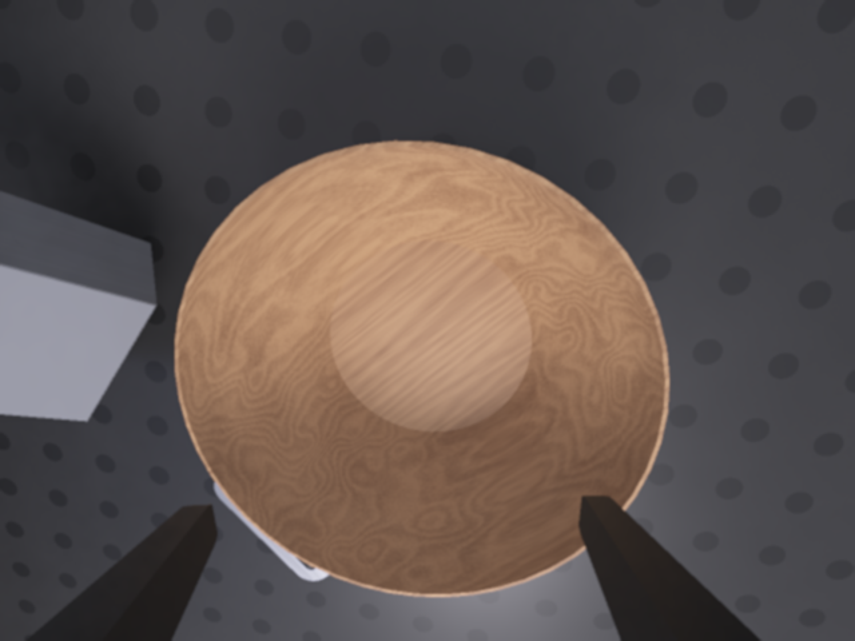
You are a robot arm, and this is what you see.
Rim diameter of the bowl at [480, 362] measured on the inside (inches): 6.3
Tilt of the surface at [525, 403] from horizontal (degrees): 50
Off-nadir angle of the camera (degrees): 18
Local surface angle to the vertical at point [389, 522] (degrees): 27
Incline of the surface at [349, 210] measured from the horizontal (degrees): 57
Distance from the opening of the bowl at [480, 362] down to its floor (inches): 2.4
